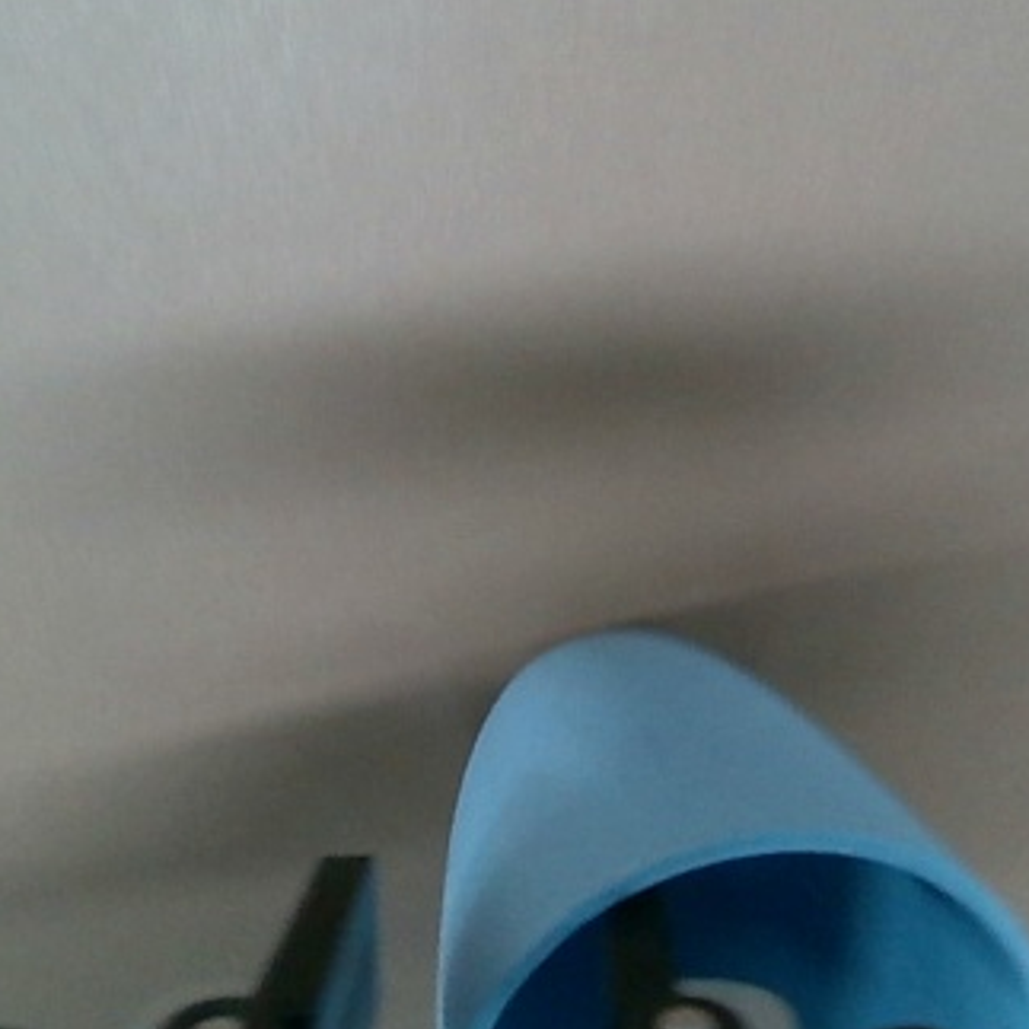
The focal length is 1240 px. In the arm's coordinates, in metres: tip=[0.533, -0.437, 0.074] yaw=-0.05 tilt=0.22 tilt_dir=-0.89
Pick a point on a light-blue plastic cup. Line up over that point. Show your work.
Light-blue plastic cup: at (638, 766)
Going straight down, the gripper lands at: (483, 929)
Gap right in the image ≈ 0.026 m
Gap up in the image ≈ 0.010 m
Image right, in the arm's axes = (cos(yaw), sin(yaw)) = (cos(-0.05), sin(-0.05)) = (0.999, -0.050)
Image up, in the arm's axes = (-sin(yaw), cos(yaw)) = (0.050, 0.999)
Move = gap right × image right + gap up × image up = 0.026 × (0.999, -0.050) + 0.010 × (0.050, 0.999) = (0.026, 0.009) m
Goal = tip + move = (0.533, -0.437) + (0.026, 0.009) = (0.559, -0.428) m
Distance to move = √(0.026² + 0.009²) = 0.028 m
Lined up to begin with (within 0.02 m)? 0.028 ≥ 0.02, so no
